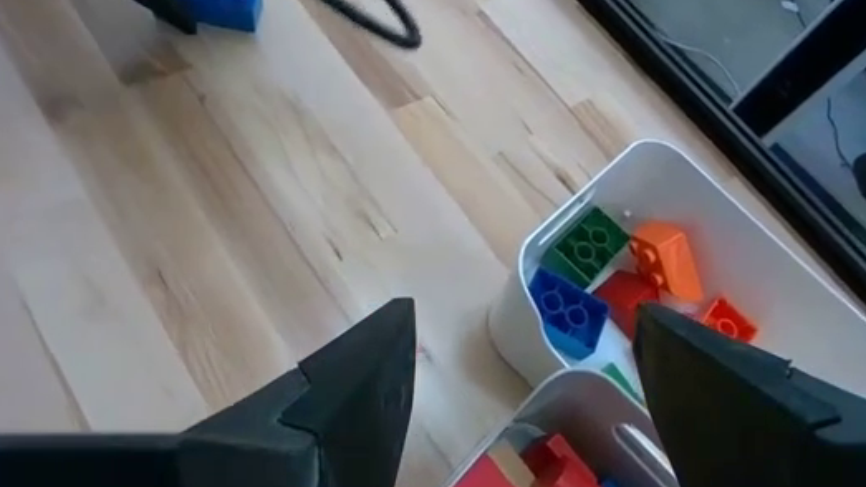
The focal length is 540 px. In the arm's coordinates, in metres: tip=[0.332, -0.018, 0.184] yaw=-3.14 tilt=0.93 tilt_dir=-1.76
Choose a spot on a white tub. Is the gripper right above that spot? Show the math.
White tub: at (803, 310)
Going straight down, the gripper lands at: (406, 461)
Gap right in the image ~ 0.214 m
Gap up in the image ~ 0.082 m
Image right, in the arm's axes = (cos(yaw), sin(yaw)) = (cos(-3.14), sin(-3.14)) = (-1.000, -0.002)
Image up, in the arm's axes = (-sin(yaw), cos(yaw)) = (0.002, -1.000)
Move = gap right * image right + gap up * image up = 0.214 * (-1.000, -0.002) + 0.082 * (0.002, -1.000) = (-0.214, -0.082) m
Goal = tip + move = (0.332, -0.018) + (-0.214, -0.082) = (0.118, -0.100) m
Distance to move = sqrt((-0.214)**2 + (-0.082)**2) = 0.229 m
Lined up (within 0.02 m)? 0.229 >= 0.02, so no
